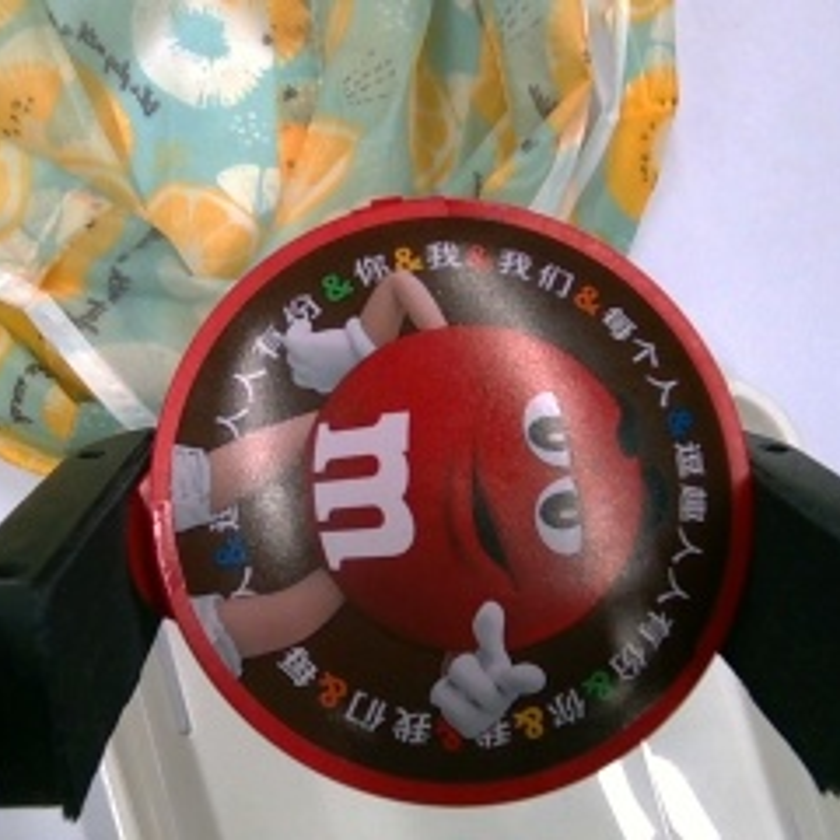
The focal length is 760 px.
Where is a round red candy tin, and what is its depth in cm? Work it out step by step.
Pixel: (449, 484)
Endpoints: (236, 288), (664, 716)
Size in pixels = √((664 - 236)² + (716 - 288)²) = 605 px
Real size ≈ 6.5 cm
Distance from the camera = focal length · real size / size in pixels = 760 · 6.5 / 605 = 8.2 cm
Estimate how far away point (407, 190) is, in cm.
22.2
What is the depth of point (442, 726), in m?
0.081
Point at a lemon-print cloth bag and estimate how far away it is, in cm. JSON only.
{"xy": [145, 148], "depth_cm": 23.5}
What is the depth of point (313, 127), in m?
0.225
